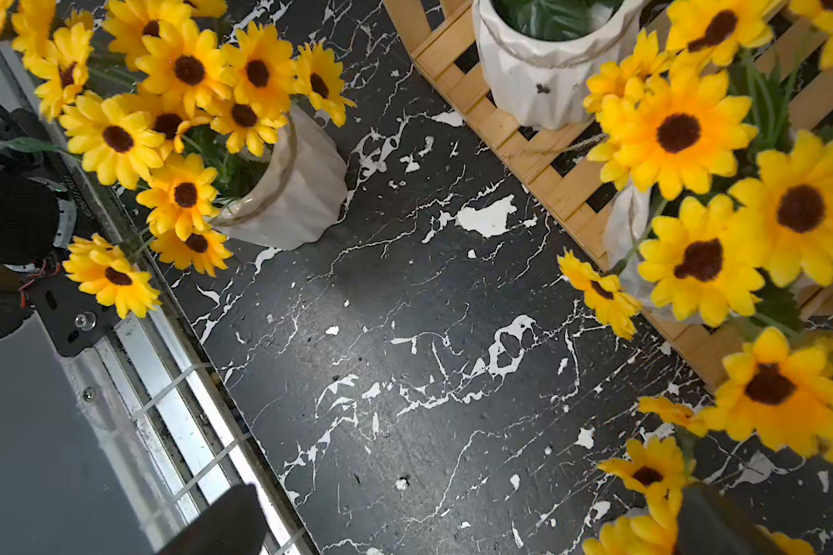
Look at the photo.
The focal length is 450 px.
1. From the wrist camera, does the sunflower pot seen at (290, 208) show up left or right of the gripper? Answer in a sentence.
To grasp the sunflower pot seen at (290, 208), the jaws have to slide left.
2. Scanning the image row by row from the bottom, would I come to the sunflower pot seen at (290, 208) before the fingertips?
No.
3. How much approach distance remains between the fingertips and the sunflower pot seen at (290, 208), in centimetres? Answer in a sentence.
The remaining forward travel before the fingers are even with the sunflower pot seen at (290, 208) is 19.4 cm.
